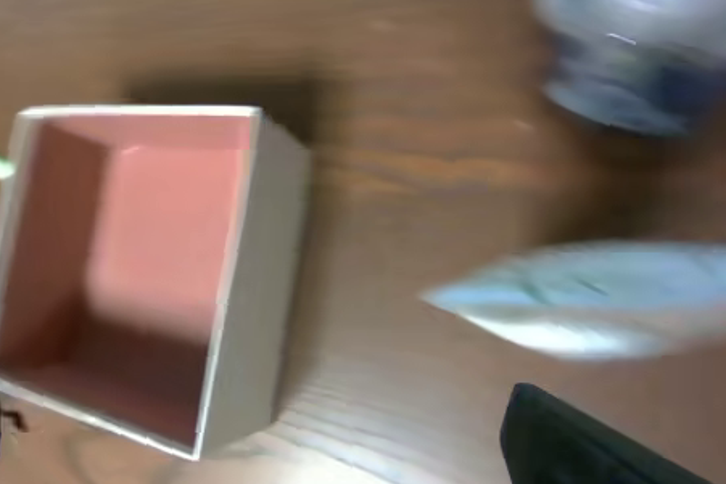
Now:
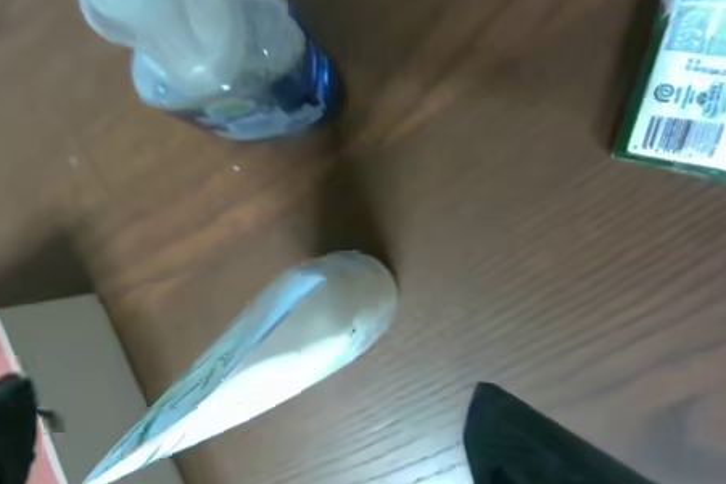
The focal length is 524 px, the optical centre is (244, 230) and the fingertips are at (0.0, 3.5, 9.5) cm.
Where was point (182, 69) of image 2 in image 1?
out of view
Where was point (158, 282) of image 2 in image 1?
[376, 178]
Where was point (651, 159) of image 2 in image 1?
out of view
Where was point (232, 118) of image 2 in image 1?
[597, 77]
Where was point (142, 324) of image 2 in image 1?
[337, 202]
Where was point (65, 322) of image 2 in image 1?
[286, 157]
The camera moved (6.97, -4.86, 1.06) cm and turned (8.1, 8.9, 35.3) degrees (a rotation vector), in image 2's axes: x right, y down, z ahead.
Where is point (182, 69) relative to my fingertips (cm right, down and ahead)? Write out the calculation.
Same point in image 1: out of view, so can't triangulate
Depth by eye ≈ 19.9 cm
Right of the camera = (x - centre x) · depth / focal length = (182 - 244) · 19.9 / 524 = -2.4 cm
Down from the camera = (y - centre y) · depth / focal length = (69 - 230) · 19.9 / 524 = -6.1 cm
From the fingertips = (right, down, depth) - fingertips = (-2.4, -6.1, 19.9) - (0.0, 3.5, 9.5) = (-2.4, -9.6, 10.4) cm
Between the fingers? no
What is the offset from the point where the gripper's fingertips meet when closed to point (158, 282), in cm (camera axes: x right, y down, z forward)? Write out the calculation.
Same point in image 1: (376, 178)
Lens distortion: small
Corrected for the turn = (376, 178) rotated by (-8.1, -8.9, -35.3) degrees = (265, 208)
Shift in x = 265 - 158 = 107 px
Pixels from centre = 265 - 244 = 21 px
Depth = (focal length · move right - pixels from centre · move ahead) / shift = (524 · 6.97 - 21 · 1.06) / 107 = (3652.28 - 22.26) / 107 = 3630.02 / 107 = 33.9 cm
Right of the camera = (x - centre x) · depth / focal length = (158 - 244) · 33.9 / 524 = -5.6 cm
Down from the camera = (y - centre y) · depth / focal length = (282 - 230) · 33.9 / 524 = 3.4 cm
From the fingertips = (right, down, depth) - fingertips = (-5.6, 3.4, 33.9) - (0.0, 3.5, 9.5) = (-5.6, -0.1, 24.4) cm
Between the fingers? no
